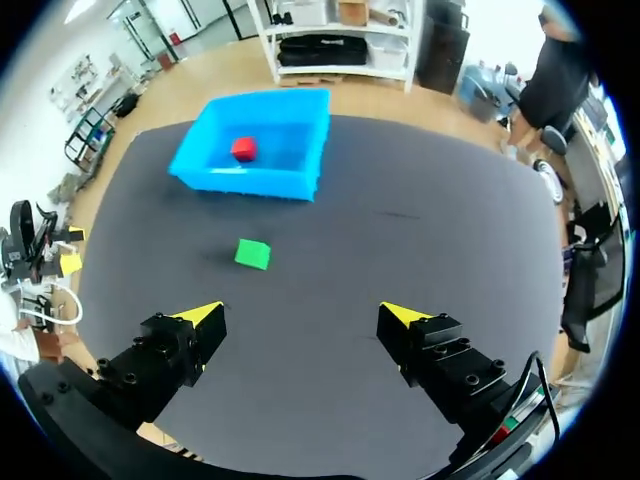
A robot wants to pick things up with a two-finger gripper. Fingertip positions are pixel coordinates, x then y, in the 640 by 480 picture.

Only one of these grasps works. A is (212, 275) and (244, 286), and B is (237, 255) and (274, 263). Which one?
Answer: B

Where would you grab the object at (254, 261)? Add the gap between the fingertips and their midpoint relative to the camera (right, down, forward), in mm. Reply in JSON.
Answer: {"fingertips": [[247, 275], [262, 235]], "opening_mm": 56, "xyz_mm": [-70, 29, 269]}

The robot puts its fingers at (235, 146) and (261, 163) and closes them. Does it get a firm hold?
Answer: Yes

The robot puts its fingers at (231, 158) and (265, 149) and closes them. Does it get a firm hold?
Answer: Yes

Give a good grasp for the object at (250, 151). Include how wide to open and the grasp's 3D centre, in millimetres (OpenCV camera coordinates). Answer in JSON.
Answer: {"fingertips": [[231, 157], [265, 150]], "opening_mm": 63, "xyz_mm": [-102, -132, 326]}

